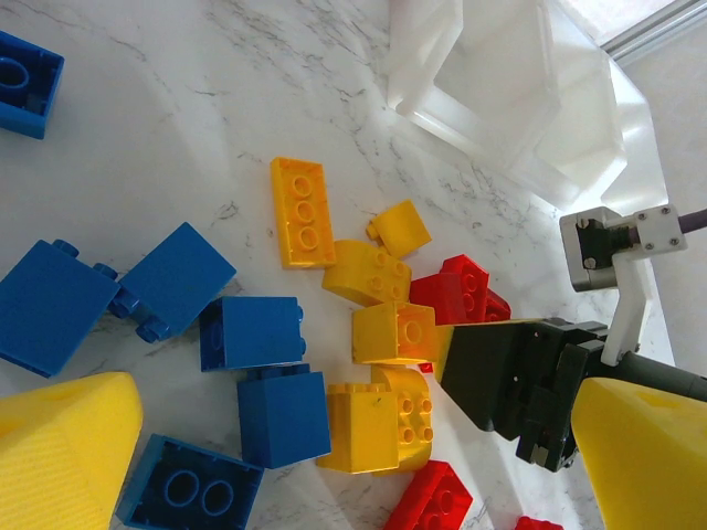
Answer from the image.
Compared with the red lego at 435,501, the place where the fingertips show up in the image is higher.
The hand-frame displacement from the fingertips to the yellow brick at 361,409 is 0.1 inches to the right, 3.9 inches down and 3.4 inches forward.
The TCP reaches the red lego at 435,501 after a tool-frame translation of 1.8 inches to the right, 6.7 inches down and 3.2 inches forward.
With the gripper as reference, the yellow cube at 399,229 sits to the right.
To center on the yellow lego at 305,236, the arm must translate left.
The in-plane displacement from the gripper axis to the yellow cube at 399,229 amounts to 1.0 inches to the right and 1.9 inches down.
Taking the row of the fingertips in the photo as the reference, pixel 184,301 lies above it.
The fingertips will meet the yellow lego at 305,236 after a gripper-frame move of 1.2 inches to the left, 1.5 inches down and 6.2 inches forward.
